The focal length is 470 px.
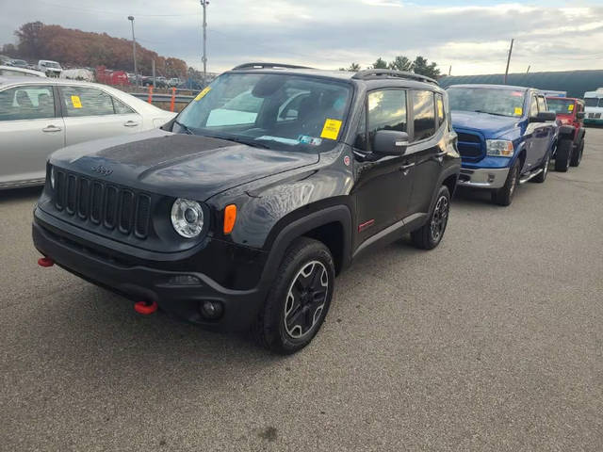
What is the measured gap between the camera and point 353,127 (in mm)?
3361

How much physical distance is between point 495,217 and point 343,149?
15.7 feet

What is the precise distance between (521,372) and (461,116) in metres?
6.10

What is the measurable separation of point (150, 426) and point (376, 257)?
317cm

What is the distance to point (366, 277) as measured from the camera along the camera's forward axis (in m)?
4.49

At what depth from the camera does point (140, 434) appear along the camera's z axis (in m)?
2.31

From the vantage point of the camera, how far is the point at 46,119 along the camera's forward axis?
6012mm

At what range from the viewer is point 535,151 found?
891 cm

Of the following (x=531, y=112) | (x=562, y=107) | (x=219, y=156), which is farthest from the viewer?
(x=562, y=107)

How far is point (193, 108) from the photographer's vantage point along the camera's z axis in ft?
13.3

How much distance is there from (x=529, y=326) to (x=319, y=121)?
7.65ft

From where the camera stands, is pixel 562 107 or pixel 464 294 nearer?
pixel 464 294

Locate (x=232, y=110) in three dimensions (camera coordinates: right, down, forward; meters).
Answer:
(-0.58, -0.96, 3.87)

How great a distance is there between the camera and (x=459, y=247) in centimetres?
561

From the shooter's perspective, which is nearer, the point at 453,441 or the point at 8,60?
the point at 453,441

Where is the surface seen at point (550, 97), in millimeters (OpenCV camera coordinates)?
(7799, -4025, 14570)

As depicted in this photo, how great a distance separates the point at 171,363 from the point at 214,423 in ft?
1.99

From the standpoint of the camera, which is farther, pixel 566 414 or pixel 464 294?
pixel 464 294

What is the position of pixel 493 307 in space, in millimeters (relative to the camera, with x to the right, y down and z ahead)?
(1657, 704, 4023)

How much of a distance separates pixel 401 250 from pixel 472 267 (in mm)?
776

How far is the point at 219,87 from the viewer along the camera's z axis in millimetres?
4082

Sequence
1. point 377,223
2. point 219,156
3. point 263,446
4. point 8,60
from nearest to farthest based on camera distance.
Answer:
point 263,446, point 219,156, point 377,223, point 8,60

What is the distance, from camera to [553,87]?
50.5 meters
